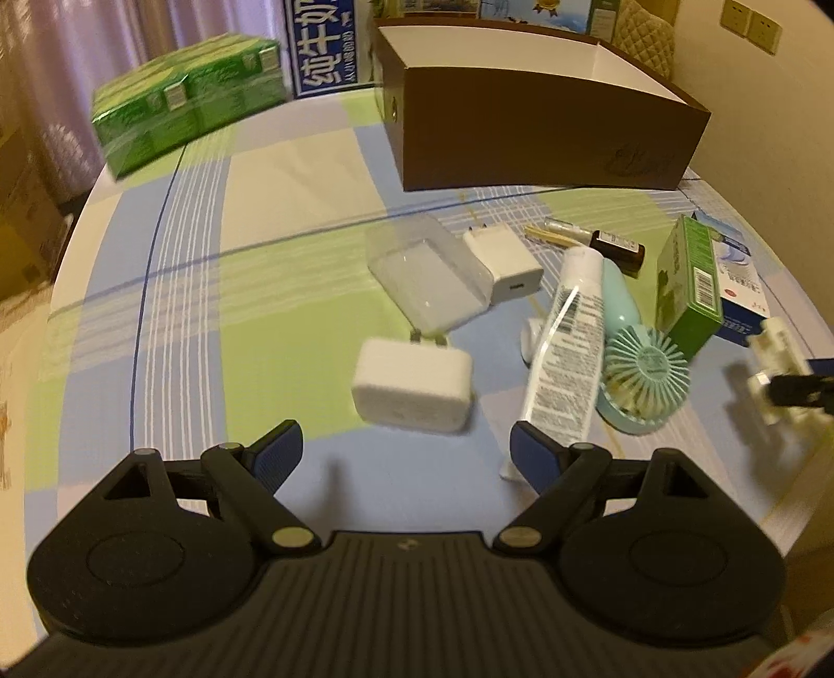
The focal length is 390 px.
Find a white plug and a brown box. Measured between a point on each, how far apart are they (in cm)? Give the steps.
White plug: at (406, 385), depth ≈ 17.7 cm
Brown box: at (482, 102), depth ≈ 26.8 cm
Difference across the image ≈ 21.6 cm
Depth difference = 26.8 − 17.7 = 9.1 cm
Straight-line distance = √(difference across the image² + depth difference²) = √(21.6² + 9.1²) = 23.4 cm
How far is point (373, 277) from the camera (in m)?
0.278
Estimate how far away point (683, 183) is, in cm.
38.3
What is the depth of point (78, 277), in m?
0.280
